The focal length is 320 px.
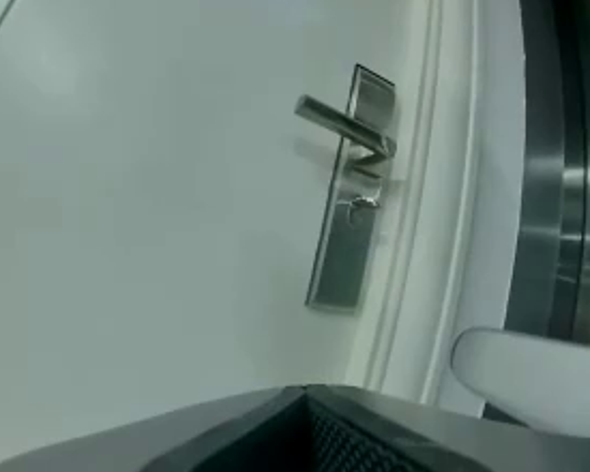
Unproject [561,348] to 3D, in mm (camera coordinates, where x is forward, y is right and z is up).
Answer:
(78, 80, -34)

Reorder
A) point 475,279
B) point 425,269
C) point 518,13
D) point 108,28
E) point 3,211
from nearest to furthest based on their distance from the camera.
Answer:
point 3,211 < point 108,28 < point 425,269 < point 475,279 < point 518,13

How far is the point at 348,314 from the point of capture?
41.4 cm

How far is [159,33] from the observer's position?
322 millimetres

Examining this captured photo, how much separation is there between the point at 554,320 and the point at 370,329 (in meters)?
0.35

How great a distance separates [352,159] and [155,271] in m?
0.27

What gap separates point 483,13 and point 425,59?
24.2 centimetres

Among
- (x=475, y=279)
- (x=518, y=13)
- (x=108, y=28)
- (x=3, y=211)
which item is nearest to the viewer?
(x=3, y=211)

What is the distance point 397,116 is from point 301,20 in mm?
194

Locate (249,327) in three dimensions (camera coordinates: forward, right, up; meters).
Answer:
(0.364, -0.052, -0.105)

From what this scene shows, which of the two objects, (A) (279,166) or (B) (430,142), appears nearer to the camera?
(A) (279,166)

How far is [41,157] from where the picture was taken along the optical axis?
0.912 feet

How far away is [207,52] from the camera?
1.130 ft

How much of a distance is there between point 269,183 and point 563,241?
50.9 cm

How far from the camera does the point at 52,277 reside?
283 mm

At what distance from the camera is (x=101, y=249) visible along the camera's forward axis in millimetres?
304

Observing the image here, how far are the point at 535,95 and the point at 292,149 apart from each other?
21.68 inches

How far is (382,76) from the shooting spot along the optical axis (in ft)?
1.45

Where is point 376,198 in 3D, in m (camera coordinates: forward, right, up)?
(0.421, 0.109, 0.050)

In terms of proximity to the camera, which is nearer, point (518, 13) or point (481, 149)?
point (481, 149)

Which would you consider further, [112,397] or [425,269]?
[425,269]

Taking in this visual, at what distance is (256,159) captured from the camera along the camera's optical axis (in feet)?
1.21

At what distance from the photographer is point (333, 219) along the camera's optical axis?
39.7cm
